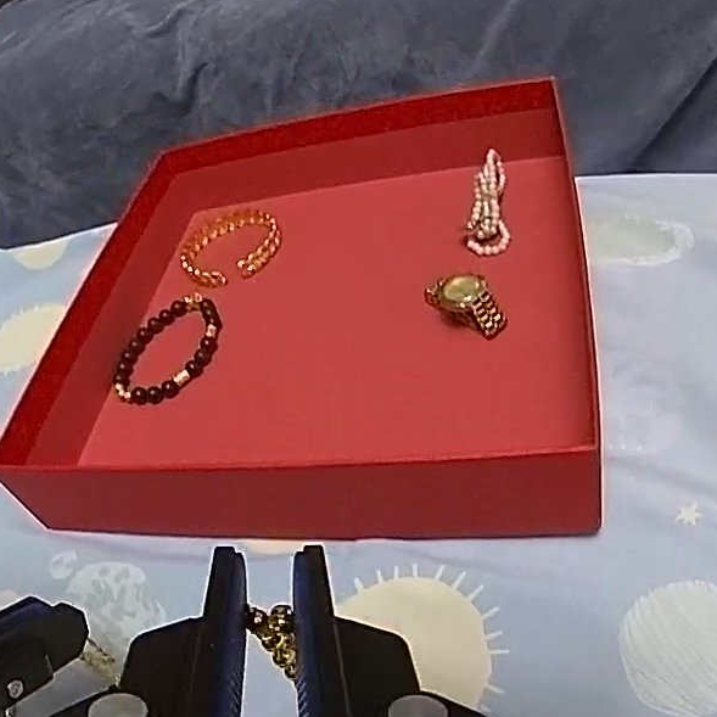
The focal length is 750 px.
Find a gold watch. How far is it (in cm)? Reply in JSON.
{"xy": [465, 300], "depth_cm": 31.4}
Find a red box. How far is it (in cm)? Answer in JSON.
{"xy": [343, 414], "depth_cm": 32.1}
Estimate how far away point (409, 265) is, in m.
0.369
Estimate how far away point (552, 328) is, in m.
0.307
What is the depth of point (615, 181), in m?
0.362
